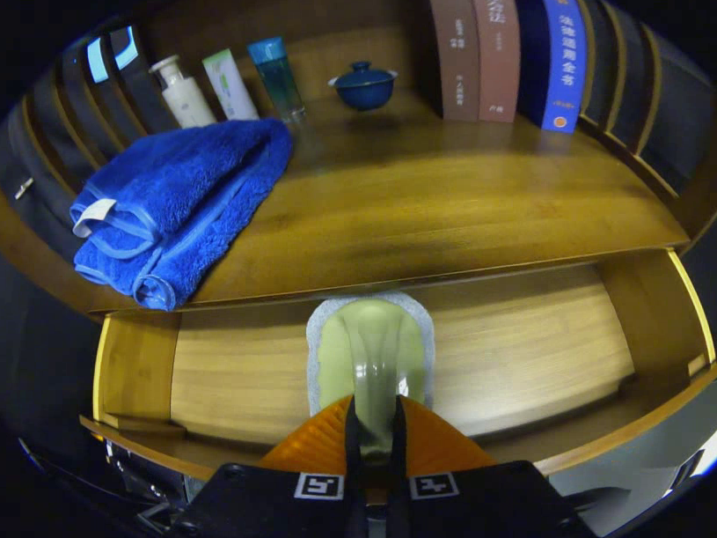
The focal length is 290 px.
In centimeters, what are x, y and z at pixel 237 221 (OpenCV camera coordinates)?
(-8.3, -3.8, 18.5)

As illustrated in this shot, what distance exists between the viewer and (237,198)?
7.33 inches

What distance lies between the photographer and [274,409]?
0.22m

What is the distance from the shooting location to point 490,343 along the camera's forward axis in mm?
213

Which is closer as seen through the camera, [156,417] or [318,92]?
[156,417]

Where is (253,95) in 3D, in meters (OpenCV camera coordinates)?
(-0.155, -0.285, 0.321)

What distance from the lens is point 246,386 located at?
237mm

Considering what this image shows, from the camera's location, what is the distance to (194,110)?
0.25 m

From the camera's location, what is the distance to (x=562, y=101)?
0.564 ft

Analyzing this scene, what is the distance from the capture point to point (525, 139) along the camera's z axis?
20.4cm

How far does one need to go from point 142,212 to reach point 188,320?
197mm

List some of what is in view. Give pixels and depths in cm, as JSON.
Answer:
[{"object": "lidded bowl", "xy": [363, 85], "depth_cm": 23.5}, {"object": "folded blue towel", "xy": [179, 195], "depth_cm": 14.6}]

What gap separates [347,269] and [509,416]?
0.18m

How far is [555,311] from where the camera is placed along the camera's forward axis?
8.39 inches

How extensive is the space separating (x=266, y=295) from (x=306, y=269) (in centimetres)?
2.9

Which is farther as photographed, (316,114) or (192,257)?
(316,114)

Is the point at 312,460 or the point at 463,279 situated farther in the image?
the point at 463,279

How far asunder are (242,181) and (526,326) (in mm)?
265
